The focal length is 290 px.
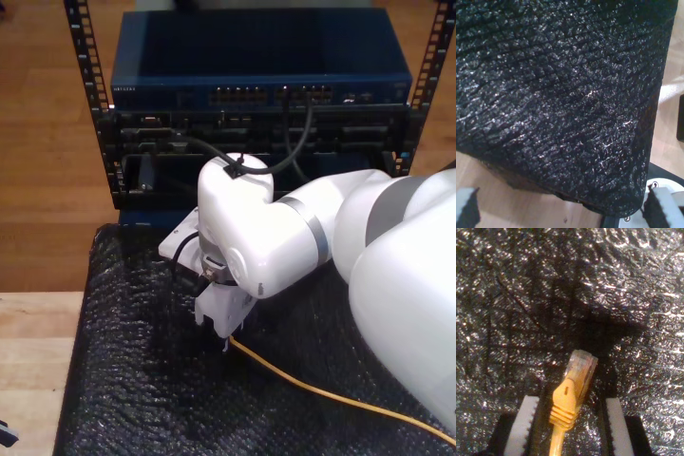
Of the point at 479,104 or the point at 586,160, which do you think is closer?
the point at 479,104

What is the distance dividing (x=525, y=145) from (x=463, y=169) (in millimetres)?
103

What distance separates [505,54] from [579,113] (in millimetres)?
70

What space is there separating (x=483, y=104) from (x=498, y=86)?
1.7 cm

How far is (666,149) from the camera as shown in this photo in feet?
1.225

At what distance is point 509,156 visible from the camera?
198 mm

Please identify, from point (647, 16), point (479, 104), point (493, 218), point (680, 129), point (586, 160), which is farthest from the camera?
point (680, 129)

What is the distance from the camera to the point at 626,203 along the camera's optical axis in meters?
0.227

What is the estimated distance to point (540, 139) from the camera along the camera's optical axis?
8.11 inches

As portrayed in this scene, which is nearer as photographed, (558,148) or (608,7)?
(558,148)

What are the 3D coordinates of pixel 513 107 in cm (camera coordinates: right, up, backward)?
(-3.9, 0.5, -20.3)

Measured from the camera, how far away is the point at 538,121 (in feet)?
0.682

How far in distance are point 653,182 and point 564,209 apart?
109 millimetres

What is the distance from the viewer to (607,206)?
8.65 inches

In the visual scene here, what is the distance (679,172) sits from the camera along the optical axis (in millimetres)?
373

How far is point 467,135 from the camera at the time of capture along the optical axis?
190mm

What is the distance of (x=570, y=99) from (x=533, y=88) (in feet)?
0.100

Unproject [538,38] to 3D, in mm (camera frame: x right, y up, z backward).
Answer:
(-25, 59, -227)

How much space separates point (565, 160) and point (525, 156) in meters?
0.030

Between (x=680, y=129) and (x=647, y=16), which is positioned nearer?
(x=647, y=16)

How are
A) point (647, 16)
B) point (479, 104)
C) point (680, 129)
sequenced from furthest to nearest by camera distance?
1. point (680, 129)
2. point (647, 16)
3. point (479, 104)

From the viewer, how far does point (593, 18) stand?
0.864 feet

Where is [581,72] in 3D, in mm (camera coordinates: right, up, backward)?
(9, 33, -236)
